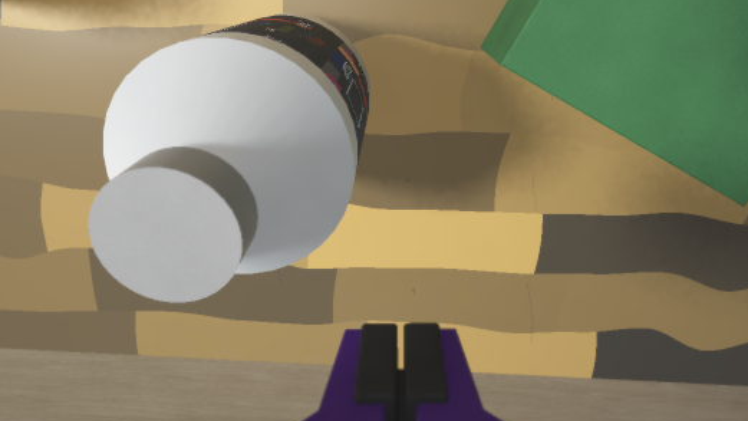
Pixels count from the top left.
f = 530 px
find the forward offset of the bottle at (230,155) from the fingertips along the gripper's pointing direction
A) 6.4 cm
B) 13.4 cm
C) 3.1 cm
C

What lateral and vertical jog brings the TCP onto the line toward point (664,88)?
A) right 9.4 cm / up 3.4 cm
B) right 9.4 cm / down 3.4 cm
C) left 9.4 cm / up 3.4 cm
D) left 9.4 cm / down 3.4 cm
A

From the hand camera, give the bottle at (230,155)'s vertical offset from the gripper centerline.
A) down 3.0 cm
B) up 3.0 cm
B

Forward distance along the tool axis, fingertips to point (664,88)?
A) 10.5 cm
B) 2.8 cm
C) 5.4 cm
A

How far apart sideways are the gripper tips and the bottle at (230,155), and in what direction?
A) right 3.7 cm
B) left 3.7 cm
B

